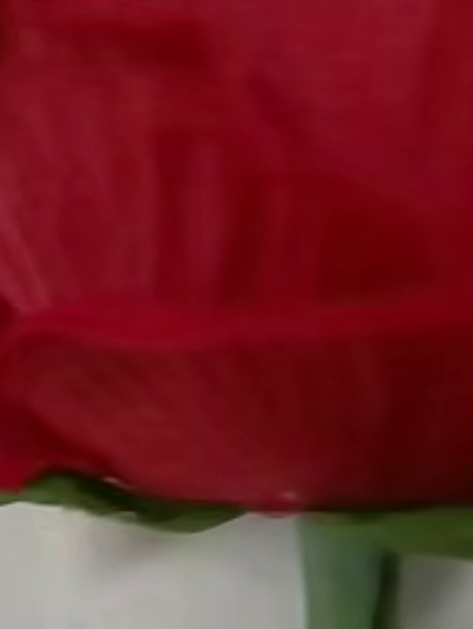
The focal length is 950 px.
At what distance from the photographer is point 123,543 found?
11.7 centimetres

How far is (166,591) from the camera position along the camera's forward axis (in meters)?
0.12

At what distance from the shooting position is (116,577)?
4.59 inches

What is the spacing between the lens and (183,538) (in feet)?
0.38

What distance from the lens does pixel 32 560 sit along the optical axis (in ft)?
0.38

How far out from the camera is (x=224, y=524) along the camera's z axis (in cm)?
11.6
